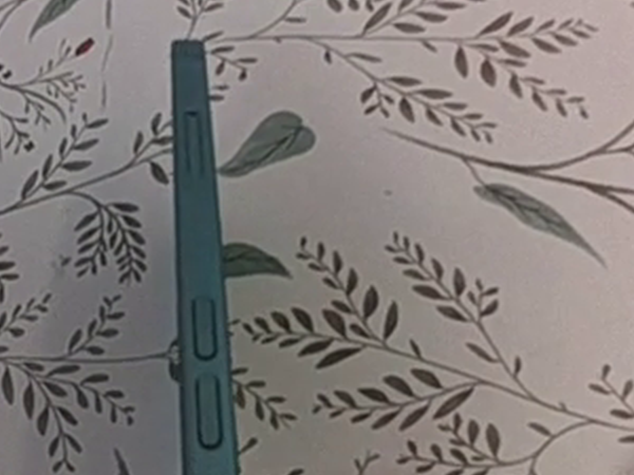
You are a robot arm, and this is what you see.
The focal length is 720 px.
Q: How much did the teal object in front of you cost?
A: I can't tell what the teal object cost just by looking at it.
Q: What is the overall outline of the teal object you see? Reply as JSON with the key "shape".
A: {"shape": "long narrow rectangle"}
Q: Pixel 533,26 is less than 19 inches from camera, true? Answer yes or no.
A: yes
Q: Is it pixel 620,338 or the light blue phone at 206,385 that's closer to the camera?
A: light blue phone at 206,385
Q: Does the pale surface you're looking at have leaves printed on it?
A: Yes, the pale surface has a pattern of leaves and branches.
